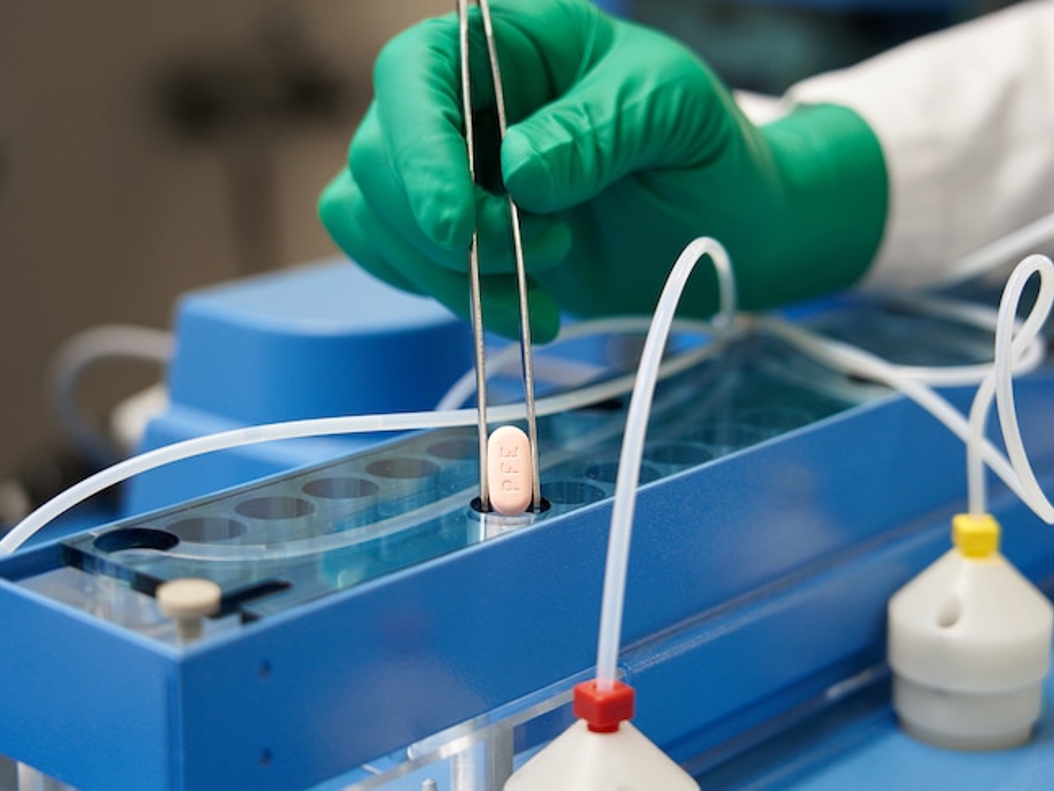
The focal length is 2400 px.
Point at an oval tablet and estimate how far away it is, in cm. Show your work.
Location: (509, 472)
Edges: (506, 426), (511, 516)
Apparent size = sqrt((511 - 506)**2 + (516 - 426)**2) = 90 px
Real size ~ 1.7 cm
Depth = focal length * real size / apparent size = 2400 * 1.7 / 90 = 45.3 cm
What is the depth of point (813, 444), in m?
0.523
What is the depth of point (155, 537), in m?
0.457
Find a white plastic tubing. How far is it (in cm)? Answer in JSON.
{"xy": [315, 431], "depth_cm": 48.7}
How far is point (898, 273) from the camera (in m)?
0.646
